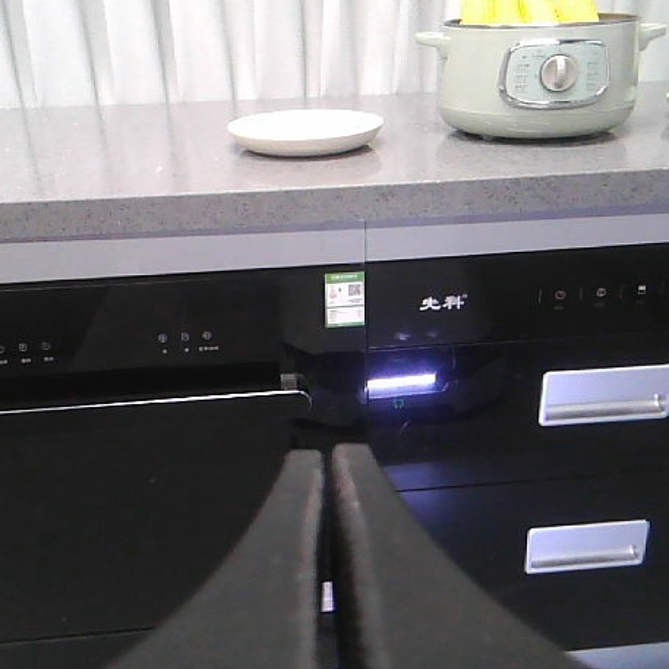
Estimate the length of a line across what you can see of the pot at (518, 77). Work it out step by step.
Physical size ~ 23.1 cm
Opposite edges: (438, 81), (636, 73)
Size in pixels = sqrt((636 - 438)**2 + (81 - 73)**2) = 198 px
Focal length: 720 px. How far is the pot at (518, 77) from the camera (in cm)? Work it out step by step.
Depth = focal length * physical size / size in pixels = 720 * 23.1 / 198 = 84.0 cm
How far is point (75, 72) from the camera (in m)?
1.280
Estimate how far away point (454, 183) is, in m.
0.743
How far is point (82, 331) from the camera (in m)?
0.787
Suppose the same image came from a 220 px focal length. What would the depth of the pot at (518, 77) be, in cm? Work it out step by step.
Depth = focal length * physical size / size in pixels = 220 * 23.1 / 198 = 25.7 cm
